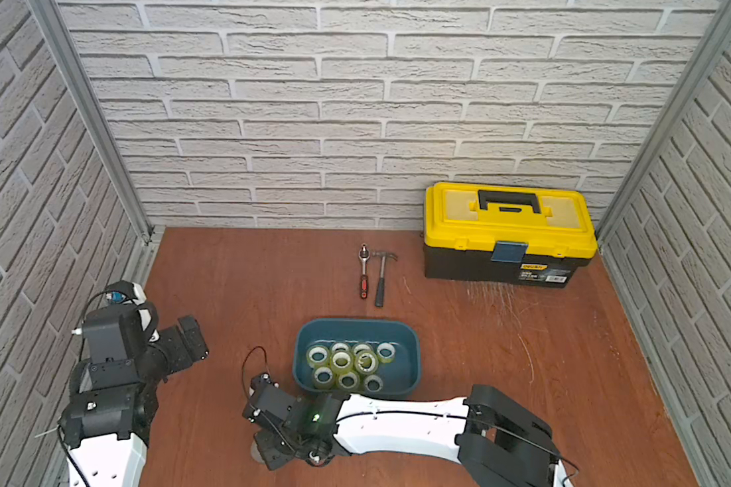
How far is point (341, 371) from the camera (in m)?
0.959
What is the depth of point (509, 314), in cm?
107.5
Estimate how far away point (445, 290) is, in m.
1.122
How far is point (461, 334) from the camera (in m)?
1.045
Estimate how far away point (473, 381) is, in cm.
97.0
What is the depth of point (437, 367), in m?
0.994
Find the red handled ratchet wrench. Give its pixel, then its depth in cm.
(364, 252), 116.7 cm
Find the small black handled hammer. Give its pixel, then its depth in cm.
(385, 255), 117.3 cm
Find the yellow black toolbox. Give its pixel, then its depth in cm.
(536, 236), 100.4 cm
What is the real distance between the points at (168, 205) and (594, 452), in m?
1.095
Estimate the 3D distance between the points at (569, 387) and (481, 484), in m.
0.533
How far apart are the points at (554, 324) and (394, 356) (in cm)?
37.1
